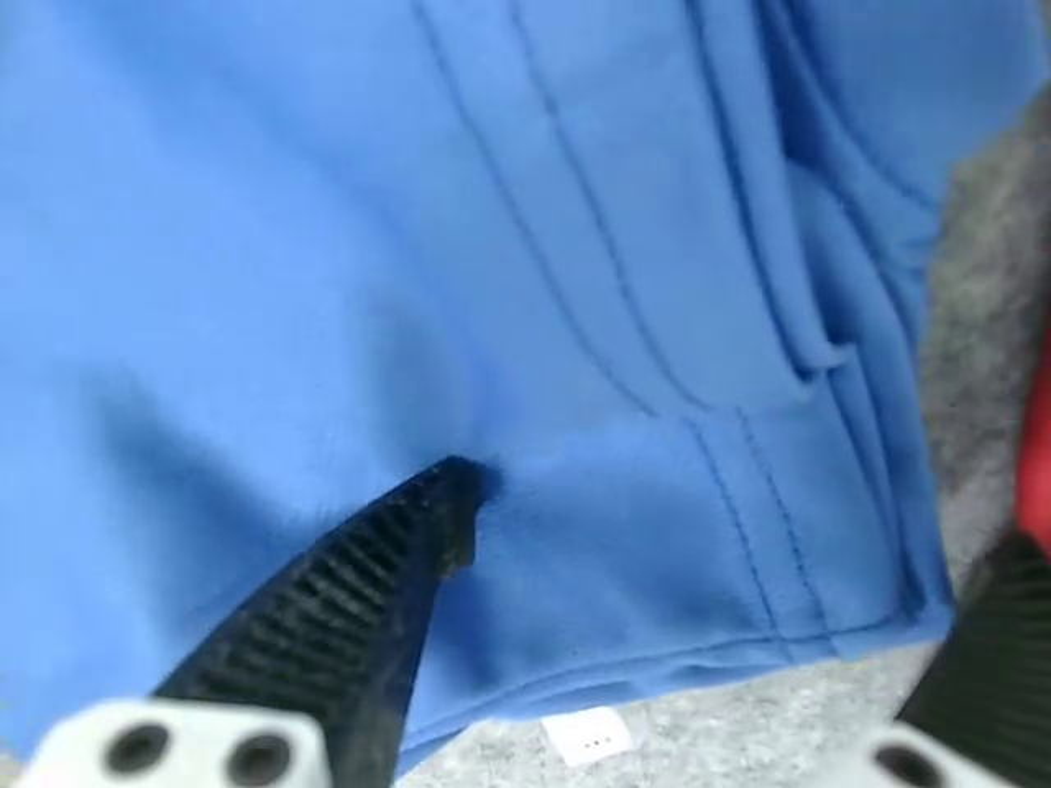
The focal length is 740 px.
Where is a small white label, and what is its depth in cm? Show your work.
Location: (585, 734)
Endpoints: (551, 743), (626, 729)
Span in the image = √((626 − 551)² + (743 − 729)²) = 76 px
True span ≈ 1.8 cm
Depth = focal length × true span ÷ span in the image = 740 × 1.8 ÷ 76 = 17.5 cm
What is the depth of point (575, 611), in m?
0.134
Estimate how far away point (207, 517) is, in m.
0.139
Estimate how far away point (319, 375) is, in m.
0.125
